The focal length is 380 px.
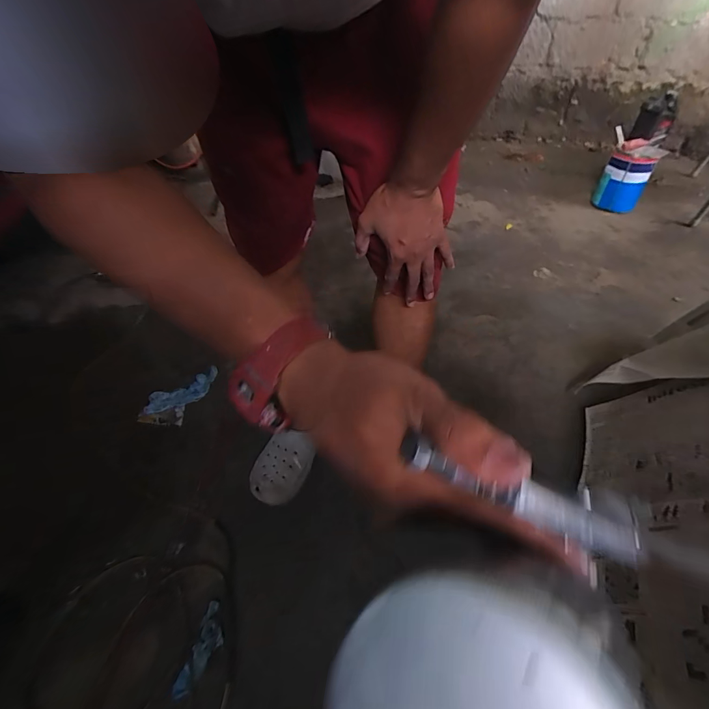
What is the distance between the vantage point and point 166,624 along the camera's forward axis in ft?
2.170

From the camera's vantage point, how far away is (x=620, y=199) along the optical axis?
1548mm

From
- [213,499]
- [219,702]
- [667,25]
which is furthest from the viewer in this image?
[667,25]

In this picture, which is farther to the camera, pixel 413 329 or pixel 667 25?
pixel 667 25

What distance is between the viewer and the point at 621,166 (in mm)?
1474

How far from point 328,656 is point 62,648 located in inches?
18.57

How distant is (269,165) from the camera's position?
1.674 ft

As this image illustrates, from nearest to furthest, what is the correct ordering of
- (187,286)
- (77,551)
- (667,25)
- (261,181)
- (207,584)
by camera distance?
1. (187,286)
2. (261,181)
3. (207,584)
4. (77,551)
5. (667,25)

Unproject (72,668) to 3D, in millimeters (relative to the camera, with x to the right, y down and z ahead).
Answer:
(-487, 542, 643)

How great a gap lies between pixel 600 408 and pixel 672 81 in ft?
6.862

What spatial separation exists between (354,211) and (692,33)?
2358mm

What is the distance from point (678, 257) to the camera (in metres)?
1.298

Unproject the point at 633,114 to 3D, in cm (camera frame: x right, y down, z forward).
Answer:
(149.1, -128.0, 203.4)

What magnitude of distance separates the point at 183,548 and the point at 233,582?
119 mm

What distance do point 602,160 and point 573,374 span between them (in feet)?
6.133

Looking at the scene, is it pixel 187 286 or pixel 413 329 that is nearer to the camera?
pixel 187 286

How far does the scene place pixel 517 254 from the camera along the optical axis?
1.423 meters

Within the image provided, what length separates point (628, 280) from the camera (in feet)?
4.161

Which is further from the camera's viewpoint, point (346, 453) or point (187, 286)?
point (187, 286)

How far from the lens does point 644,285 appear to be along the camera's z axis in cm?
124.4

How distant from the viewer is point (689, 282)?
121.0 centimetres

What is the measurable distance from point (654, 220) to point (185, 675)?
203.6cm

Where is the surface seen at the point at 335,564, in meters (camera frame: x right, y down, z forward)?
(-0.035, 0.390, 0.694)
